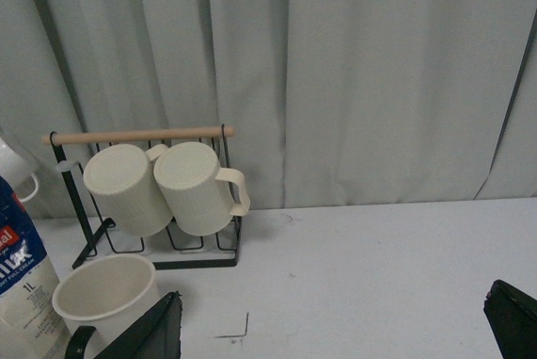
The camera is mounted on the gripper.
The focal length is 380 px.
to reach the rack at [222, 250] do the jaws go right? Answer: No.
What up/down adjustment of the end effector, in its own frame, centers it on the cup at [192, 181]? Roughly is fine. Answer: The gripper should go 11 cm down.
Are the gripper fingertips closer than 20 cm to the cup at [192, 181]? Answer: No.
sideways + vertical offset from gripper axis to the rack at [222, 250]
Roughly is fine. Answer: Go 10 cm left and 25 cm down.
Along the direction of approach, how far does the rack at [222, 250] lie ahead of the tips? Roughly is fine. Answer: Still 36 cm.
